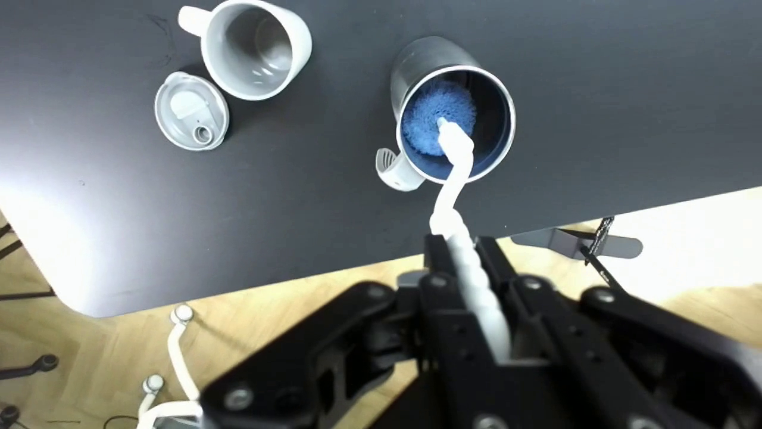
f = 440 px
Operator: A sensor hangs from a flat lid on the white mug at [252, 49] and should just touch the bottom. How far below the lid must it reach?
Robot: 12.5 centimetres
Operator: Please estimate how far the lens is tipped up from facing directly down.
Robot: 25 deg
